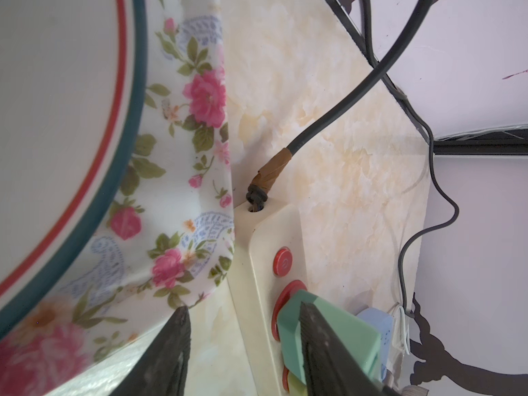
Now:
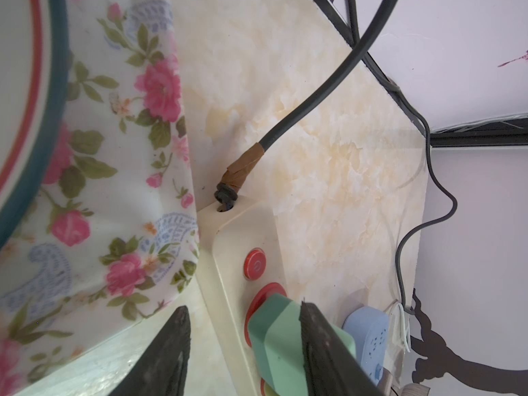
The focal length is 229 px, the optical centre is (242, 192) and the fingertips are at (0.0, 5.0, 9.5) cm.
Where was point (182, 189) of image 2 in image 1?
[221, 190]
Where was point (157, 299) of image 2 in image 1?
[197, 291]
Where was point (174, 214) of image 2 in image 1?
[211, 213]
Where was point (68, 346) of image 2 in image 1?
[124, 331]
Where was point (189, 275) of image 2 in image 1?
[225, 270]
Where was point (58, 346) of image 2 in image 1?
[116, 331]
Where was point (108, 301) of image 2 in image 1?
[154, 292]
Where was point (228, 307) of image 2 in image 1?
[259, 301]
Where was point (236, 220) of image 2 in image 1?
[270, 220]
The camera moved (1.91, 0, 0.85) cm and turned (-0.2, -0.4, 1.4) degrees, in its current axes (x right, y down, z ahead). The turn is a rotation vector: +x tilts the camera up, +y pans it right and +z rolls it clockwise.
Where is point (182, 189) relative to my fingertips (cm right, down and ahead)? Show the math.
Match in image 1: (221, 190)
Lens distortion: small
Corrected for the turn = (221, 190) rotated by (0.2, 0.4, -1.4) degrees = (223, 190)
Parallax in x = 223 - 182 = 41 px
Pixels from centre = 223 - 242 = -19 px
Depth = (focal length · move right - pixels from centre · move ahead) / parallax = (229 · 1.91 - (-19) · 0.85) / 41 = (437.39 - (-16.15)) / 41 = 453.54 / 41 = 11.1 cm
Right of the camera = (x - centre x) · depth / focal length = (182 - 242) · 11.1 / 229 = -2.9 cm
Down from the camera = (y - centre y) · depth / focal length = (189 - 192) · 11.1 / 229 = -0.1 cm
Offset = (right, down, depth) - fingertips = (-2.9, -0.1, 11.1) - (0.0, 5.0, 9.5) = (-2.9, -5.1, 1.6) cm
Is that point where the fingertips would close? no
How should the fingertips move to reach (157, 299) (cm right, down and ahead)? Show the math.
Match in image 1: (197, 291)
Lens distortion: small
Corrected for the turn = (197, 291) rotated by (0.2, 0.4, -1.4) degrees = (201, 291)
Parallax in x = 201 - 157 = 44 px
Pixels from centre = 201 - 242 = -41 px
Depth = (focal length · move right - pixels from centre · move ahead) / parallax = (229 · 1.91 - (-41) · 0.85) / 44 = (437.39 - (-34.85)) / 44 = 472.24 / 44 = 10.7 cm
Right of the camera ≈ -4.0 cm
Down from the camera ≈ 4.7 cm
Offset = (right, down, depth) - fingertips = (-4.0, 4.7, 10.7) - (0.0, 5.0, 9.5) = (-4.0, -0.3, 1.2) cm
Is that point where the fingertips would close? maybe
